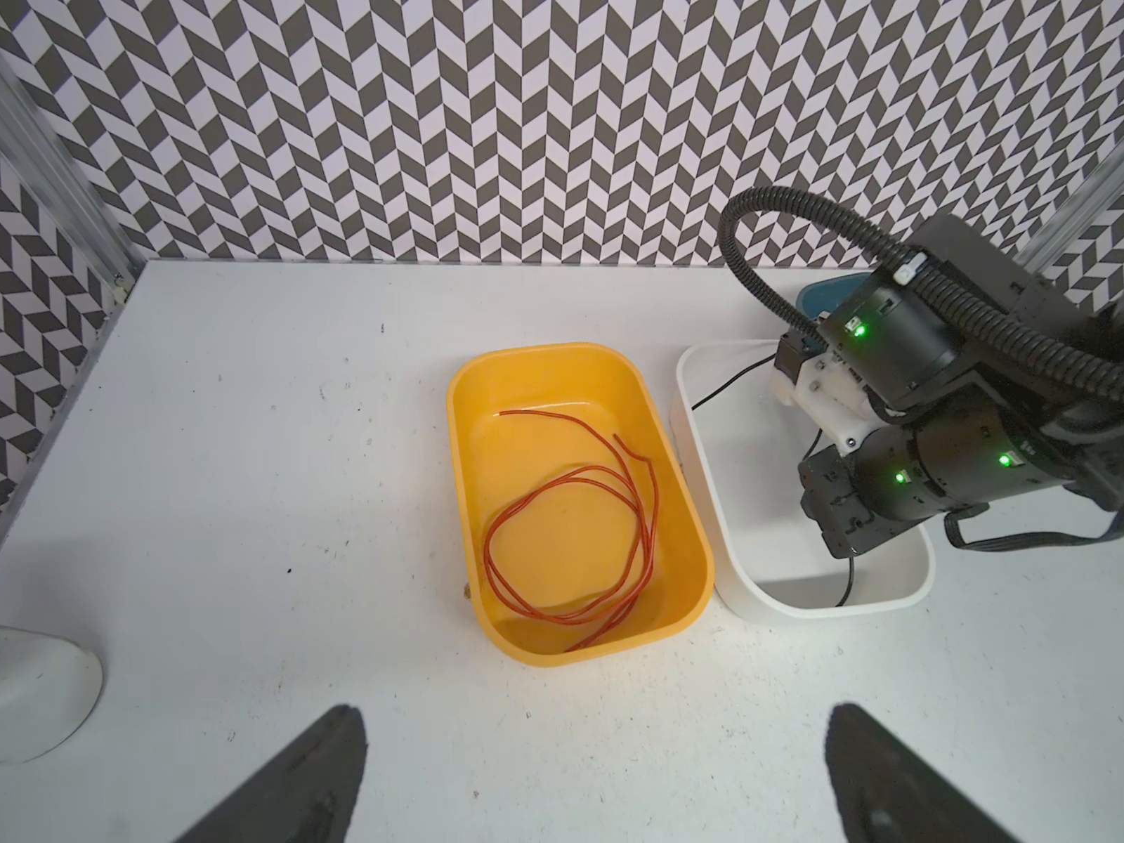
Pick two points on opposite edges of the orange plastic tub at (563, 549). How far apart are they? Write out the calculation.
Physical size ≈ 18.4 cm
Edges: (461, 517), (685, 486)
Size in the image = √((685 - 461)² + (517 - 486)²) = 226 px
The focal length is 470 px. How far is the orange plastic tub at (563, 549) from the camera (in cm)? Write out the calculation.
Depth = focal length × physical size / size in the image = 470 × 18.4 / 226 = 38.3 cm
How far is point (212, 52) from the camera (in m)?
0.42
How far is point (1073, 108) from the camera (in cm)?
55.4
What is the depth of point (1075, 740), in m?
0.37
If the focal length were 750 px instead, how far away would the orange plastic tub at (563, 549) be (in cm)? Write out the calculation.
Depth = focal length × physical size / size in the image = 750 × 18.4 / 226 = 61.1 cm
